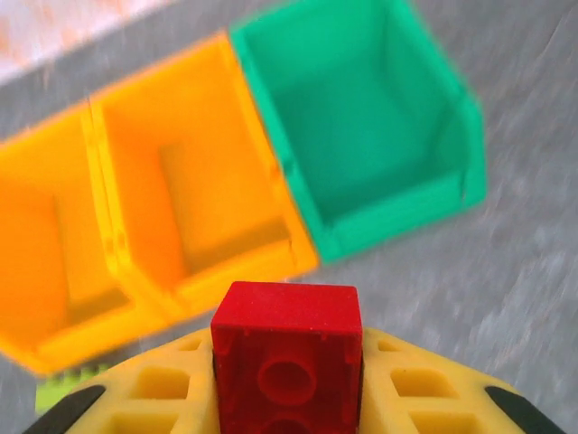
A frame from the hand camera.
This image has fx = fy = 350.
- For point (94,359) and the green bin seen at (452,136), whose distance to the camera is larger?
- Point (94,359).
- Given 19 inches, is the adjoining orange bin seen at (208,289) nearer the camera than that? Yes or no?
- Yes.
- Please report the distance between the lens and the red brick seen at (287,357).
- 2.7 inches.
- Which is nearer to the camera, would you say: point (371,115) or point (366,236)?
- Point (366,236).
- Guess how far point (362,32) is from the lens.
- 11.2 inches.
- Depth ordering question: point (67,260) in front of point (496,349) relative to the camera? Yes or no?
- No.
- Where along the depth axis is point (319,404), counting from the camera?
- 2.8 inches.
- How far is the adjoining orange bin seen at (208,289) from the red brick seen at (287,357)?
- 7.7 inches.
